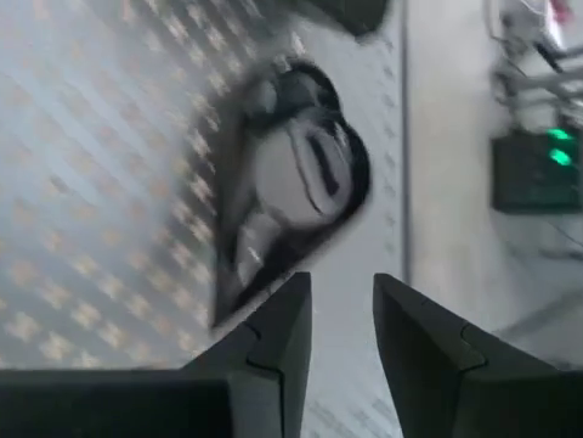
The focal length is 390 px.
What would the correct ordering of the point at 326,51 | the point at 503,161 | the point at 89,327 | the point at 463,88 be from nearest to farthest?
the point at 89,327, the point at 326,51, the point at 463,88, the point at 503,161

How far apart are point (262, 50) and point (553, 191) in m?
2.62

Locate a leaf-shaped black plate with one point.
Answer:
(287, 183)

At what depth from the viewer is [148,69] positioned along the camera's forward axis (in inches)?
5.40

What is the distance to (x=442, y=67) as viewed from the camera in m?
2.09

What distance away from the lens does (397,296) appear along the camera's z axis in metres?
0.09

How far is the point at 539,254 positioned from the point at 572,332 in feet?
4.02

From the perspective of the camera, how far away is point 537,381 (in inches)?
1.64

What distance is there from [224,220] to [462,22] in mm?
2565

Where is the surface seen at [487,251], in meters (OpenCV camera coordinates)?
(1.221, 0.201, 2.406)

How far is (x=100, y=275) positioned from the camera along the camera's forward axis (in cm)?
12.7

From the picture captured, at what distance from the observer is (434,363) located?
0.07m

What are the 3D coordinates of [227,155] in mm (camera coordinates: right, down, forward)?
(-25, -25, 156)

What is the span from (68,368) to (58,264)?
3.2cm

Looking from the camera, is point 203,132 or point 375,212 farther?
point 375,212

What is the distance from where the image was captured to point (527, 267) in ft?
9.16

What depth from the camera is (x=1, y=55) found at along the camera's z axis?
0.367 ft

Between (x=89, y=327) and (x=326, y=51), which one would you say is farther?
(x=326, y=51)
